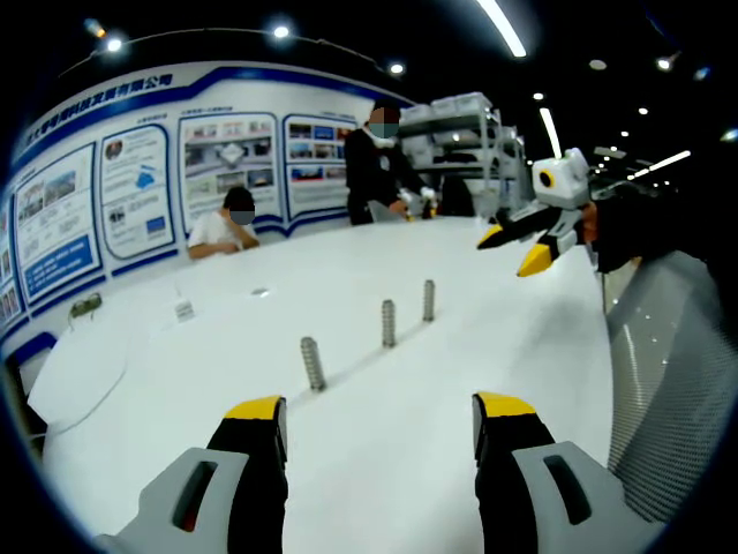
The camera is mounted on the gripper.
Q1. Which is nearest the camera out of the point at 468,255 and the point at 255,100?
A1. point at 468,255

Q2. The point at 331,424 or the point at 290,316: which one is farther away from the camera?
A2. point at 290,316

Q3. Can you tell me which is farther away, the point at 287,95 or the point at 221,316?
A3. point at 287,95

Q4. Depth reading at the point at 565,394 in centimetres? Digits only.
A4. 16.8

Q5. Judging from the image, how far is the point at 331,424 from the point at 468,255 in centimetres? Digits only.
A5. 60.0

Q6. Any idea how far the point at 287,95 is from the point at 290,316 in centimetres? Digits only.
A6. 250.3

